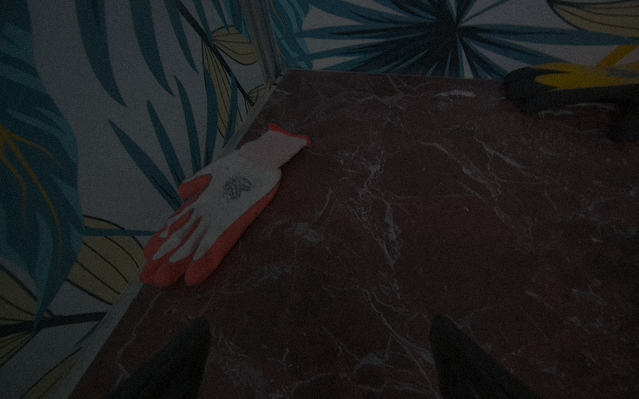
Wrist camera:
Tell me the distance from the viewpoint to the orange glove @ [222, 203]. The camera is 0.247 m from the orange glove @ [222, 203].
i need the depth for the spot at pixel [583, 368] Close to 0.152 m.
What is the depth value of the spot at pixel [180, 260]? 0.206 m from the camera.
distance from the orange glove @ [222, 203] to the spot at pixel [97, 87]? Best guess: 0.154 m.
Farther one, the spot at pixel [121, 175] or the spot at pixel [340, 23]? I think the spot at pixel [340, 23].
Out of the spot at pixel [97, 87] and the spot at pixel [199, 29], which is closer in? Closer: the spot at pixel [97, 87]
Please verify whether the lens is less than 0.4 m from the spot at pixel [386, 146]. Yep
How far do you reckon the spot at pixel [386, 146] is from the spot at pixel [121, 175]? I get 0.310 m.
